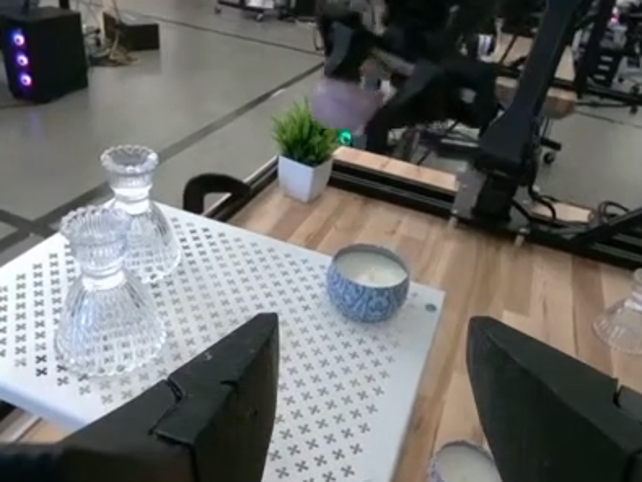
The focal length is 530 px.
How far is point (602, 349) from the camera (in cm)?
65.0
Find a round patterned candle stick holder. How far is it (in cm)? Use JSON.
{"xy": [463, 471], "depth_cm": 44.3}
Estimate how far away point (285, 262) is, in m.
0.447
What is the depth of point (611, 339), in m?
0.664
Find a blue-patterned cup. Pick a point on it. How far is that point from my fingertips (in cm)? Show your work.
Where the fingertips would meet: at (376, 349), depth ≈ 11.0 cm
Blue-patterned cup: at (369, 276), depth ≈ 39.0 cm
Forward = object depth - fingertip depth = 39.0 - 11.0 = 28.0 cm
Right of the fingertips ≈ 2.0 cm
Down from the fingertips ≈ -0.5 cm
Straight-line distance = √(forward² + right² + down²) = √(28.0² + 2.0² + (-0.5)²) = 28.1 cm
